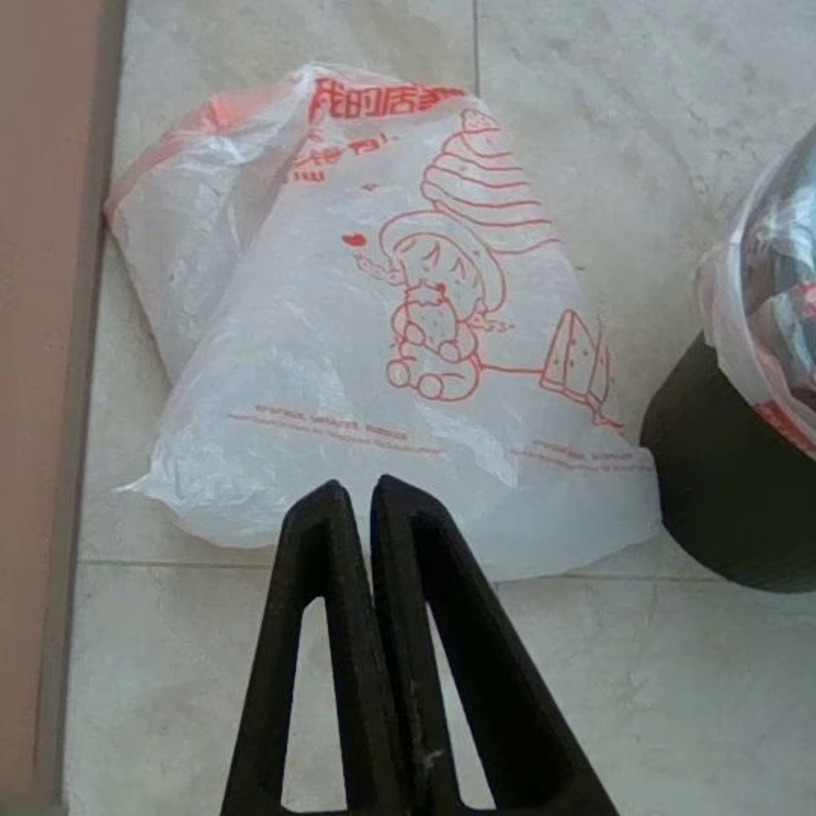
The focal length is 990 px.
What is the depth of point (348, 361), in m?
0.599
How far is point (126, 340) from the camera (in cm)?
75.6
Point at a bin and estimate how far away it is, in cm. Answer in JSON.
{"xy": [750, 497], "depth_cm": 60.5}
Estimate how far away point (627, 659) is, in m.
0.697
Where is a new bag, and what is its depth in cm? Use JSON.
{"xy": [374, 334], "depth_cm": 61.8}
